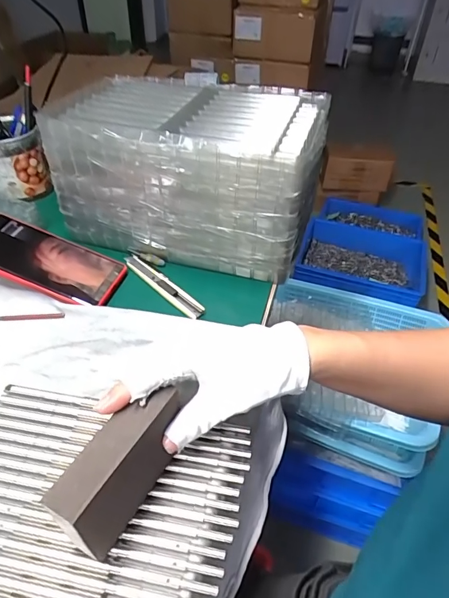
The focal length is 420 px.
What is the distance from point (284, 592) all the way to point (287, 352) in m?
0.264

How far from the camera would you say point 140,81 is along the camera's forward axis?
0.503m

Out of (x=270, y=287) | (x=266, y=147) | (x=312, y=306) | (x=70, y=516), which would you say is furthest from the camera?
(x=312, y=306)

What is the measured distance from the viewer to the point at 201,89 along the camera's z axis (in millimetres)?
484

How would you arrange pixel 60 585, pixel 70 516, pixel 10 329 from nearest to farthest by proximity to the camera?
1. pixel 70 516
2. pixel 60 585
3. pixel 10 329

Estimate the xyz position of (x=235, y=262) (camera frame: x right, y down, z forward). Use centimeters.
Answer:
(1.2, -4.0, 46.2)

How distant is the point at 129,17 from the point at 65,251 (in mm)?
2377

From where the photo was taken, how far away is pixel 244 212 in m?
0.413

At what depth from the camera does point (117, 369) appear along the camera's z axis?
1.241ft

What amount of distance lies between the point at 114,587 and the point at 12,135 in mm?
516

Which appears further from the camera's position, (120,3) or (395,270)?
(120,3)

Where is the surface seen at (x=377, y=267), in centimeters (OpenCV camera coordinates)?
(52.5, -10.9, 144.5)

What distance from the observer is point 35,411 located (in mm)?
349

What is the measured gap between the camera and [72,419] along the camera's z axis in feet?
1.122

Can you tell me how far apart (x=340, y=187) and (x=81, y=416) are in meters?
1.665

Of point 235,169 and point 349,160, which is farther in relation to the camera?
point 349,160

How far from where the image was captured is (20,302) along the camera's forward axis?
0.434m

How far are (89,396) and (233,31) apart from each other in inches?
53.07

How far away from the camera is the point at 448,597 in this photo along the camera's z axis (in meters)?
0.178

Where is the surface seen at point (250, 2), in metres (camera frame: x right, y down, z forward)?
(0.080, -0.926, 1.313)

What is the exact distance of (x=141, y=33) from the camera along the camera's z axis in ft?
7.788

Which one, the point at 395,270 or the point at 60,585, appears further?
the point at 395,270

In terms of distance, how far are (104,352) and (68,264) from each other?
0.392 feet
